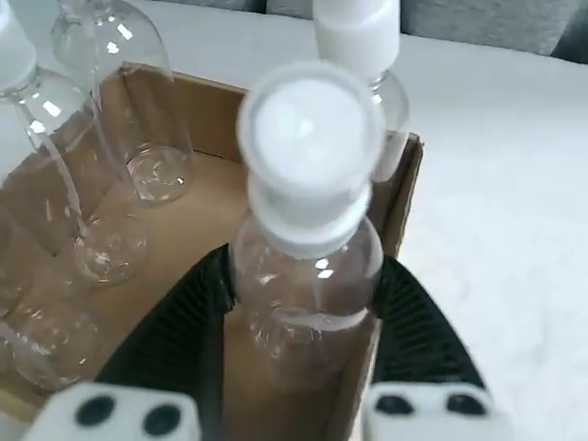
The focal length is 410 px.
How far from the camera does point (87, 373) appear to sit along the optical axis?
0.171 meters

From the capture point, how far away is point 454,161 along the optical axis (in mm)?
249

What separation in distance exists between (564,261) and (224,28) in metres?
0.278

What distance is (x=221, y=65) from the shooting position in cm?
29.6

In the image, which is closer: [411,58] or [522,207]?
[522,207]

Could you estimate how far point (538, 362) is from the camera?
0.593 ft

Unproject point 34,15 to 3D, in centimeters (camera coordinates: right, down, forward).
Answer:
(-21.1, -16.3, 32.5)

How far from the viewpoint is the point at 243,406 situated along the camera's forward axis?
167mm

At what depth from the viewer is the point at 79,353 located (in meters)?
0.176

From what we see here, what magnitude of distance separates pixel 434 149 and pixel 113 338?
20.3 cm

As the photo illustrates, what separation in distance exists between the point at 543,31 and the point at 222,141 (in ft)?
0.737

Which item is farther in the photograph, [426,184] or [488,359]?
[426,184]

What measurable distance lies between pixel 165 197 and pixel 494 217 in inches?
6.97

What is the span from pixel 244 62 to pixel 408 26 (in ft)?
0.390

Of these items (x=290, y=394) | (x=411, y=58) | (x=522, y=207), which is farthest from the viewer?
(x=411, y=58)

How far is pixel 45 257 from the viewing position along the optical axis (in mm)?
199

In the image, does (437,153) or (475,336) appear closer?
(475,336)

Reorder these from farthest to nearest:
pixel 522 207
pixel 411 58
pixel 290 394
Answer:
pixel 411 58
pixel 522 207
pixel 290 394

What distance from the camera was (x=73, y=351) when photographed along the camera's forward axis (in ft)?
0.577

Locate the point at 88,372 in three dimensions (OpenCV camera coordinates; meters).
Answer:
(-0.087, 0.062, 0.171)

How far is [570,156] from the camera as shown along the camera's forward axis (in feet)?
0.832

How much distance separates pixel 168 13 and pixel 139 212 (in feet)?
0.642

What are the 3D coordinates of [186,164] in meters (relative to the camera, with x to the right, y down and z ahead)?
(-0.061, -0.030, 0.221)
